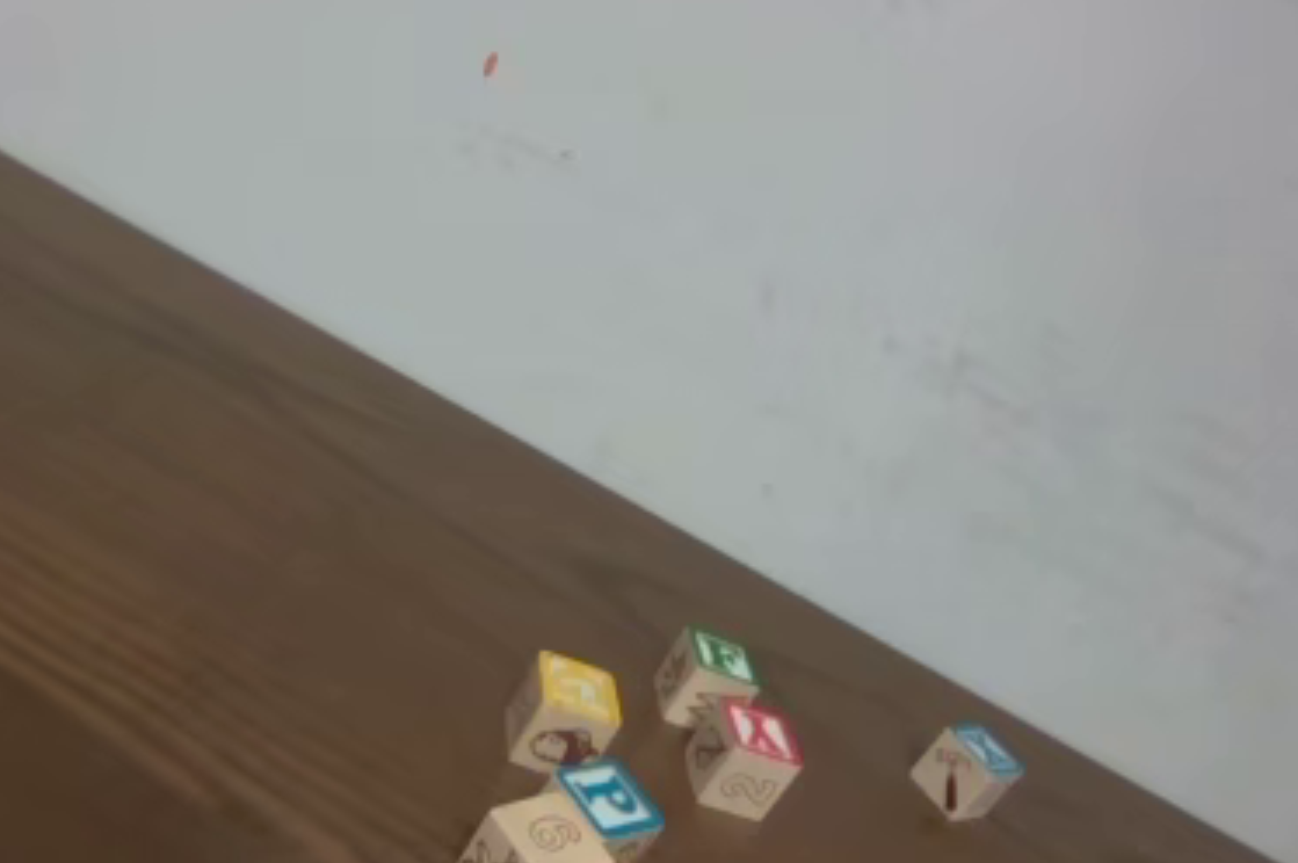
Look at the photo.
> If you spun the picture half a turn, which of the plain cube at (537, 861) or the yellow-faced cube at (562, 722) would sit higher in the frame?
the plain cube
> Turn the image a quarter turn anticlockwise: which of the plain cube at (537, 861) or the yellow-faced cube at (562, 722) is then nearer the right-hand edge?
the plain cube
